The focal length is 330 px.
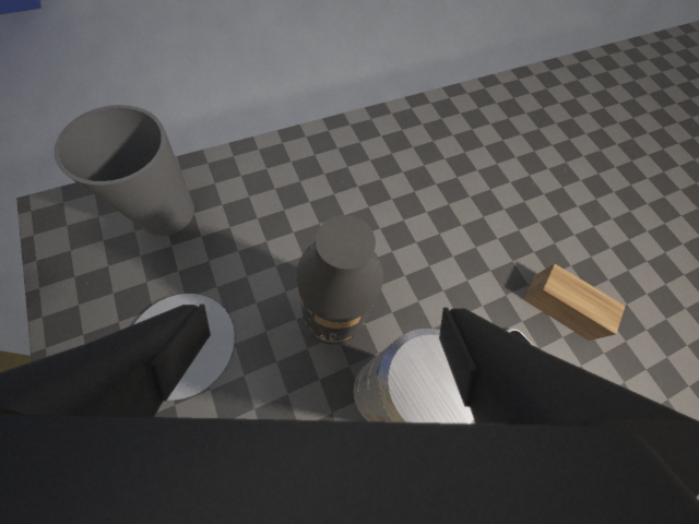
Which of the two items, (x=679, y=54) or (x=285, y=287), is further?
(x=679, y=54)

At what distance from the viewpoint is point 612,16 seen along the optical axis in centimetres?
167.4

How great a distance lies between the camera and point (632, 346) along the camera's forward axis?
0.313m

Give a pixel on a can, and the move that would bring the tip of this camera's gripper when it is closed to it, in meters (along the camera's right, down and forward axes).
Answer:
(411, 383), offset (0.037, 0.038, 0.048)

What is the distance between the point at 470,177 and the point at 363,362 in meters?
0.240

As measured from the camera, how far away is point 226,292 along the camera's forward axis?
0.988 feet

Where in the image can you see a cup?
[121, 154]

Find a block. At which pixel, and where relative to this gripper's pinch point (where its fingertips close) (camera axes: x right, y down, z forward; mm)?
(575, 302), offset (206, 17, 184)

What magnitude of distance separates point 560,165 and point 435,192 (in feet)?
0.543

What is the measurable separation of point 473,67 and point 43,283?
5.386 feet

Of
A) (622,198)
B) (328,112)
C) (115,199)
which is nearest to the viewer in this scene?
(115,199)

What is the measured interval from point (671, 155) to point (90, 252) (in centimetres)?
66.5

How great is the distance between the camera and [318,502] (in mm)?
35

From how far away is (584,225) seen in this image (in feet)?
1.193

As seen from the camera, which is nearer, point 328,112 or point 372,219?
point 372,219

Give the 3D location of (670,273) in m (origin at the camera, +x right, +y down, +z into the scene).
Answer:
(0.337, 0.012, 0.348)

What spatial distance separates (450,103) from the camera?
421 mm

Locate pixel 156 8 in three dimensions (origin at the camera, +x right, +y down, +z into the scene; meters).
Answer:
(-0.821, -1.082, 1.412)

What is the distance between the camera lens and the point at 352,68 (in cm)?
136.7

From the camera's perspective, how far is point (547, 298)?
299 mm
